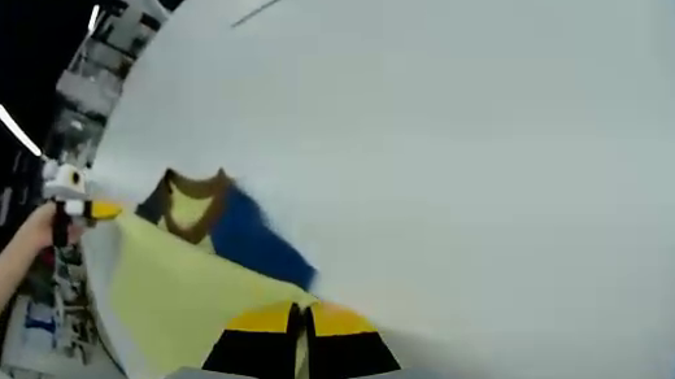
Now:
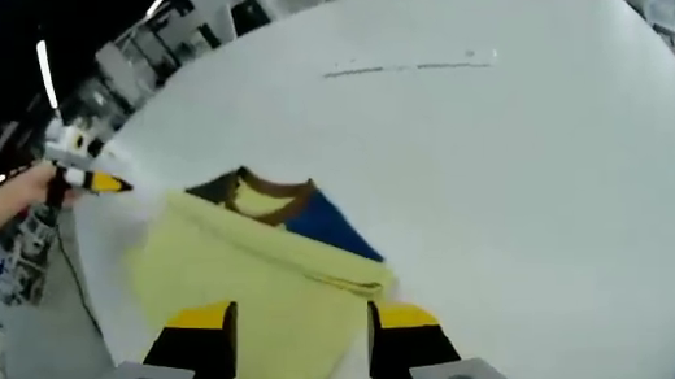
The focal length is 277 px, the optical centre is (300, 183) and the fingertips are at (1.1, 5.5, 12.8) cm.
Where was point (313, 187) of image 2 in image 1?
[226, 179]
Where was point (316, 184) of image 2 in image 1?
[228, 174]
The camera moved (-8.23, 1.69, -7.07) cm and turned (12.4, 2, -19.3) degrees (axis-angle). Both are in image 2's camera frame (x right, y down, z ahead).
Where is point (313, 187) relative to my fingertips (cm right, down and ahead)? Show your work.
In image 1: (226, 179)
Lens distortion: small
Corrected for the turn = (226, 179) rotated by (-12.4, -2, 19.3) degrees = (210, 212)
Disparity in x = 210 - 313 = -103 px
Pixels from centre = 210 - 300 = -90 px
Depth = (focal length × move right - pixels from centre × move ahead) / disparity = (277 × (-8.23) - (-90) × (-7.07)) / (-103) = (-2279.71 - 636.3) / (-103) = -2916.01 / (-103) = 28.3 cm
Right of the camera = (x - centre x) × depth / focal length = (313 - 300) × 28.3 / 277 = 1.3 cm
Down from the camera = (y - centre y) × depth / focal length = (187 - 183) × 28.3 / 277 = 0.4 cm
From the fingertips = (right, down, depth) - fingertips = (1.3, 0.4, 28.3) - (1.1, 5.5, 12.8) = (0.2, -5.1, 15.5) cm
Is that point where the fingertips would close? no
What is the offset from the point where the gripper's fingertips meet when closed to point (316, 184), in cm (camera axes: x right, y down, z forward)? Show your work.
In image 1: (228, 174)
Lens distortion: small
Corrected for the turn = (228, 174) rotated by (-12.4, -2, 19.3) degrees = (214, 208)
Disparity in x = 214 - 316 = -102 px
Pixels from centre = 214 - 300 = -86 px
Depth = (focal length × move right - pixels from centre × move ahead) / disparity = (277 × (-8.23) - (-86) × (-7.07)) / (-102) = (-2279.71 - 608.02) / (-102) = -2887.73 / (-102) = 28.3 cm
Right of the camera = (x - centre x) × depth / focal length = (316 - 300) × 28.3 / 277 = 1.6 cm
Down from the camera = (y - centre y) × depth / focal length = (184 - 183) × 28.3 / 277 = 0.1 cm
From the fingertips = (right, down, depth) - fingertips = (1.6, 0.1, 28.3) - (1.1, 5.5, 12.8) = (0.5, -5.4, 15.5) cm
Is that point where the fingertips would close? no
